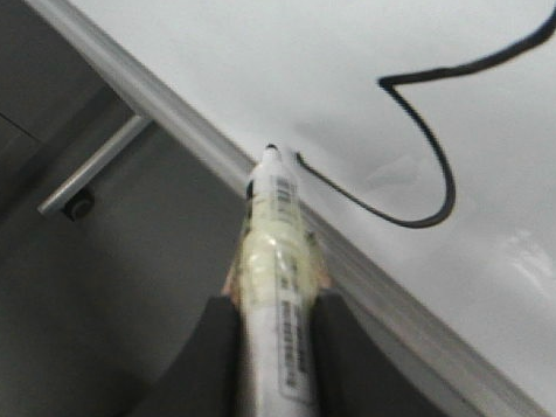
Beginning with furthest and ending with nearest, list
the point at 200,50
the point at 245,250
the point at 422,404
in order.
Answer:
the point at 200,50
the point at 245,250
the point at 422,404

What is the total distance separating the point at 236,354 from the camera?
0.10 metres

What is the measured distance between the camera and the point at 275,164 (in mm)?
159

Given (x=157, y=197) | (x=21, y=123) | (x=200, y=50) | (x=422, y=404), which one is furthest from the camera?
(x=157, y=197)

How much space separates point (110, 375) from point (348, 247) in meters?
0.97

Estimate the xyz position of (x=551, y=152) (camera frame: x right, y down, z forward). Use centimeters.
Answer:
(6.5, -1.3, 13.6)

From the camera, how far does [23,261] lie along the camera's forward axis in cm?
117.9

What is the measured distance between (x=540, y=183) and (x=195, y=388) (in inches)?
4.01

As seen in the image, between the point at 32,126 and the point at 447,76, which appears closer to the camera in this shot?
the point at 447,76

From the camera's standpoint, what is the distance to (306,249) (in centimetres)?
13.0

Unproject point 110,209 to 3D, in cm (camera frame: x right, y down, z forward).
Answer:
(-34.3, 0.2, 117.2)

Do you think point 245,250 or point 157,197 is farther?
point 157,197

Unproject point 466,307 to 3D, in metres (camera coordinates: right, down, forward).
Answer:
(0.059, 0.031, 0.180)

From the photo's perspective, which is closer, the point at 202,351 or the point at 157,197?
the point at 202,351

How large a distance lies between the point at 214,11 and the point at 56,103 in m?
0.96

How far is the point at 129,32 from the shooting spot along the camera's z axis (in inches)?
9.47

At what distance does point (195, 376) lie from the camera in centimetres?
8.4

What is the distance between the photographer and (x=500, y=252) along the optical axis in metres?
0.16

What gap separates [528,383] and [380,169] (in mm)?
79

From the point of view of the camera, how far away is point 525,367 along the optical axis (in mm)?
176

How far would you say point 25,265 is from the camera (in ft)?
3.85

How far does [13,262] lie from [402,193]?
1.17m
